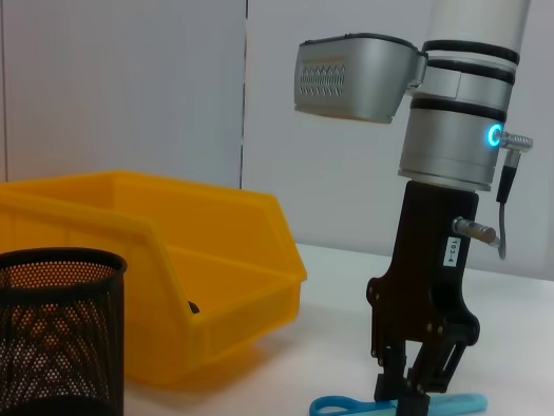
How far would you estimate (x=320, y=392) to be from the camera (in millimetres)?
454

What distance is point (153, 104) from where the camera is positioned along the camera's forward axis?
27.32 inches

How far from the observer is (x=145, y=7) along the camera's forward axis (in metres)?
0.66

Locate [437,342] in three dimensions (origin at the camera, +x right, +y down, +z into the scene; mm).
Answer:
(94, 79, 377)

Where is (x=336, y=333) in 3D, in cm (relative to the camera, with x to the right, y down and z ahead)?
(5.2, 11.0, 56.3)

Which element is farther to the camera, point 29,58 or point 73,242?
point 29,58

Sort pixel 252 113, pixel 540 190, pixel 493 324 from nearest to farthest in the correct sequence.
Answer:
pixel 493 324 → pixel 540 190 → pixel 252 113

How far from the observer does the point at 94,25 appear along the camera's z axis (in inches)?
23.50

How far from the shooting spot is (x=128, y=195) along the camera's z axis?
59.9 cm

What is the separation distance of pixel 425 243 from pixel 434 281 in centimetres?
2.3

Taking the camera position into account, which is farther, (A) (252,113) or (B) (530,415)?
(A) (252,113)

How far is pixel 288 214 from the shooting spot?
0.88m

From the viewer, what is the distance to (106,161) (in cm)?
63.4

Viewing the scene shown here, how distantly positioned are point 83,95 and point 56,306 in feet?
1.04

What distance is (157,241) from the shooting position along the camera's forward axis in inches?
16.13

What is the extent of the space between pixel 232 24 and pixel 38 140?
360 mm

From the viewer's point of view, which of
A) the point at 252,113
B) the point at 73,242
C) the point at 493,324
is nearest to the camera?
the point at 73,242

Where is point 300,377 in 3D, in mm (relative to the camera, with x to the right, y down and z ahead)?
(17, 125, 475)

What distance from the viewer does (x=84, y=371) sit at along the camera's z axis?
34.4 cm

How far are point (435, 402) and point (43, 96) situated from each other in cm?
39.7

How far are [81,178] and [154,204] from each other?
67mm

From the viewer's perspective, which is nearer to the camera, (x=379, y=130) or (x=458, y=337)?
(x=458, y=337)

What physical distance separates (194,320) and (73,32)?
31.0cm
